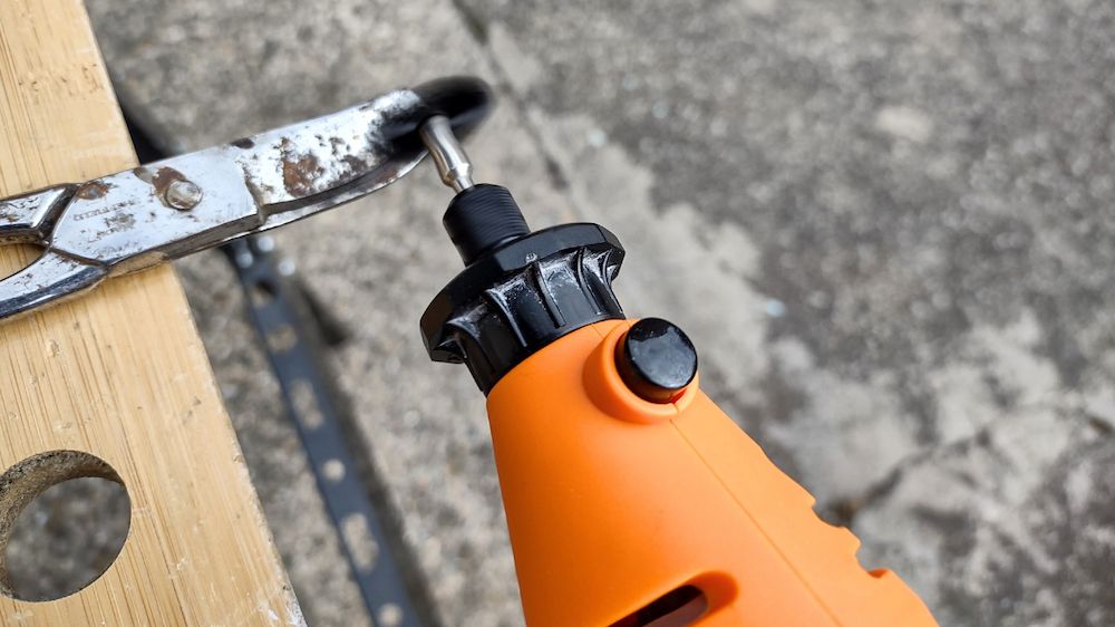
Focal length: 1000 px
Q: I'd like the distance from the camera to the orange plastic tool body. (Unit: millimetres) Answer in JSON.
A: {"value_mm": 126}
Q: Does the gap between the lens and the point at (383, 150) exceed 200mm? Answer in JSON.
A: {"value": false}
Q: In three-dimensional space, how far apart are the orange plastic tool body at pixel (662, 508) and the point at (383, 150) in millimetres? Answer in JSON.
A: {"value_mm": 66}
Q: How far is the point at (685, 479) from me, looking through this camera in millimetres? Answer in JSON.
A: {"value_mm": 127}
